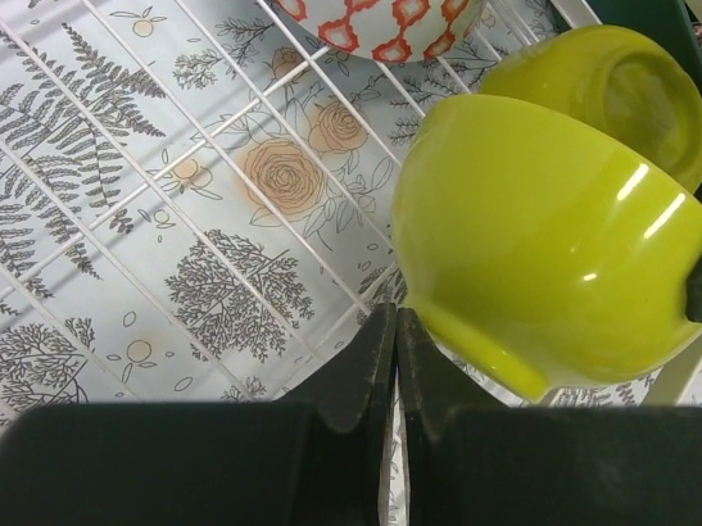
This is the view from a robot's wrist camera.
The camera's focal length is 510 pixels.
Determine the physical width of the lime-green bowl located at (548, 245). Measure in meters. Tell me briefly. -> I'd put it at 0.091 meters.
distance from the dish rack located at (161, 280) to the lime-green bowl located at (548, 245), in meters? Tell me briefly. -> approx 0.168 meters
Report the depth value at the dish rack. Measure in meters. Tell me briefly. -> About 0.214 meters.
